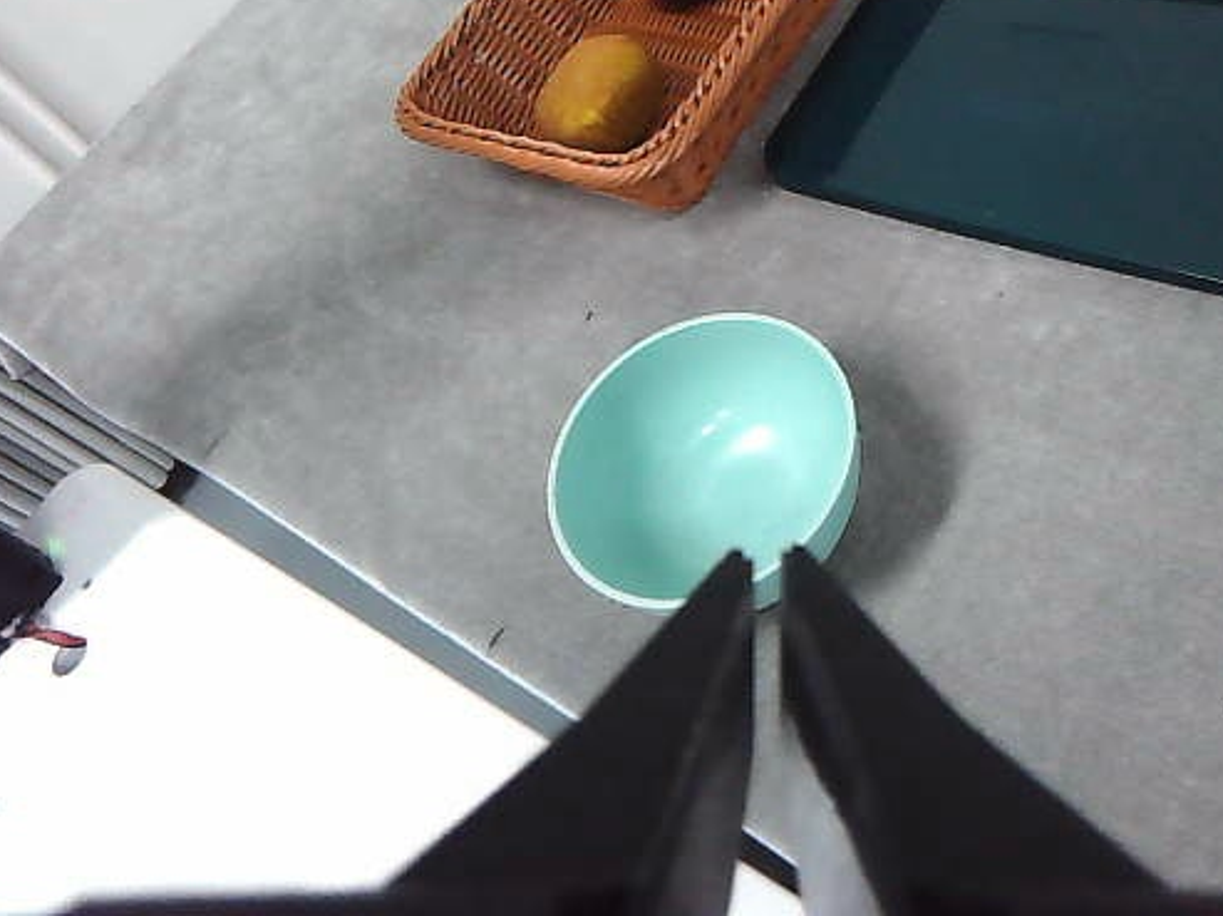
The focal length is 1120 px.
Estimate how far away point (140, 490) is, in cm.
57.6
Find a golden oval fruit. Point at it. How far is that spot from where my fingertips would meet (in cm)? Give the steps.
Where the fingertips would meet: pixel (770, 585), depth ≈ 12.3 cm
Golden oval fruit: pixel (606, 90), depth ≈ 55.0 cm
Ahead = object depth - fingertip depth = 55.0 - 12.3 = 42.7 cm
Right of the fingertips ≈ -7.7 cm
Down from the fingertips ≈ -14.1 cm
Distance = √(ahead² + right² + down²) = √(42.7² + (-7.7)² + (-14.1)²) = 45.6 cm
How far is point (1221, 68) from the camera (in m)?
0.491
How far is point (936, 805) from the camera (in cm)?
7.4
